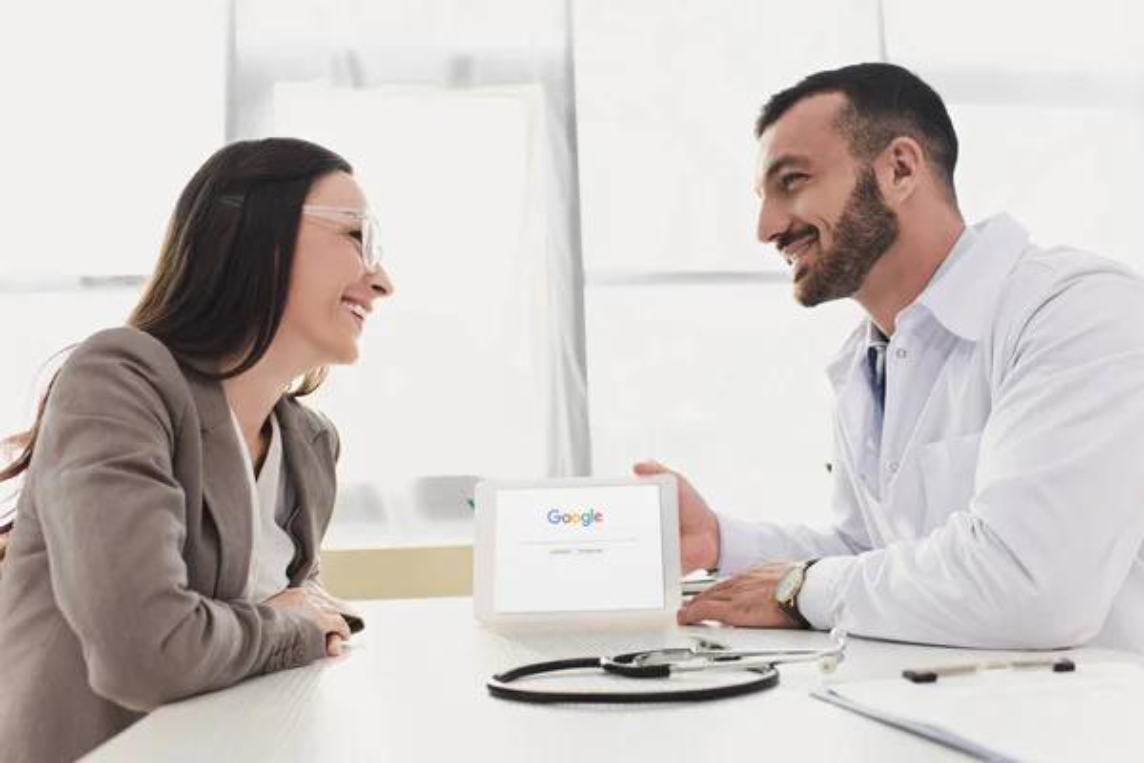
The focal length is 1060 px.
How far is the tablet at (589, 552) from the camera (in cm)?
135.4
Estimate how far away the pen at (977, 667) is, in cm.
86.2
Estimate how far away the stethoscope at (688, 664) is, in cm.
90.9
